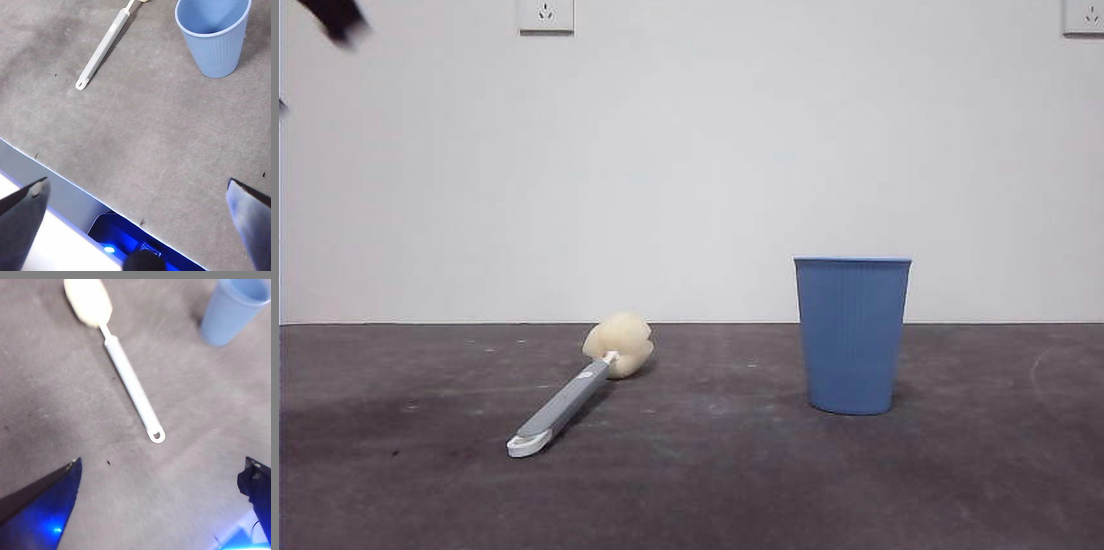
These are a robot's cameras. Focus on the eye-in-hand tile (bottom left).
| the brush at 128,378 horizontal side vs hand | left |
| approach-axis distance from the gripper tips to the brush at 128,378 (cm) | 24.5 |
